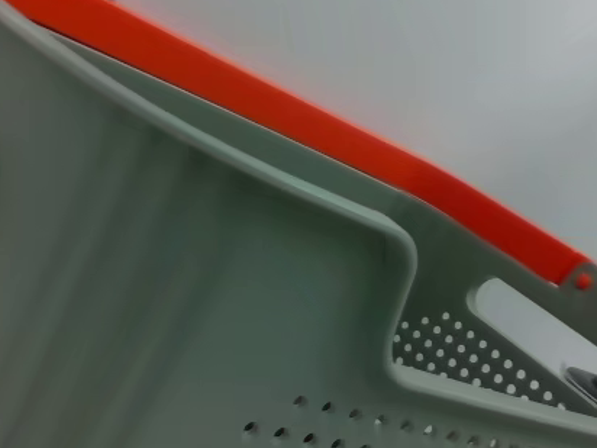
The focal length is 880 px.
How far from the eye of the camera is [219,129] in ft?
1.517

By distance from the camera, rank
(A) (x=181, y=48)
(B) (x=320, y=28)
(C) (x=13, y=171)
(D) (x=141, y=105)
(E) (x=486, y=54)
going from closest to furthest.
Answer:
(D) (x=141, y=105) → (C) (x=13, y=171) → (A) (x=181, y=48) → (B) (x=320, y=28) → (E) (x=486, y=54)

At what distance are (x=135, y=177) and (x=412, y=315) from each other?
15.11 inches

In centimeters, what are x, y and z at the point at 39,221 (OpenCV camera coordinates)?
(-6.0, -0.1, 20.3)

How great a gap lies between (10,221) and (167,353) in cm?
5.0

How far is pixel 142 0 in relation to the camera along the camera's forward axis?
41.8cm

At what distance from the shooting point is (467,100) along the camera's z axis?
0.580 m

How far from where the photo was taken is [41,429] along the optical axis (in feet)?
0.663

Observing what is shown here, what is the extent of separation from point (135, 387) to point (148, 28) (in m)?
0.255

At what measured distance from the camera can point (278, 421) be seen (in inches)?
8.87

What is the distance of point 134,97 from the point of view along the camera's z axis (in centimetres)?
18.4

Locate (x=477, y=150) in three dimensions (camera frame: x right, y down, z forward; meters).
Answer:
(0.123, -0.051, 0.610)

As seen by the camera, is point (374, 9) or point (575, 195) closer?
point (374, 9)

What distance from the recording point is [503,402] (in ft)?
0.856

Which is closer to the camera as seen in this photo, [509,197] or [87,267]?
[87,267]

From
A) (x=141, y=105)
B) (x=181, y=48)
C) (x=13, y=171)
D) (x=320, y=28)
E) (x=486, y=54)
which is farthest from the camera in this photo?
(x=486, y=54)

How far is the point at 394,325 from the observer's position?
21.9cm

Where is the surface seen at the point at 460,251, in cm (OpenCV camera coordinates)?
(9.8, 1.7, 54.0)

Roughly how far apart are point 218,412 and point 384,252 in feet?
0.183

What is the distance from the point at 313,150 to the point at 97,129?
318mm

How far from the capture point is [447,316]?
537 millimetres

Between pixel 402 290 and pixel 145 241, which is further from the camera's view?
pixel 402 290

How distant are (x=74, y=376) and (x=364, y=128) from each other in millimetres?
355
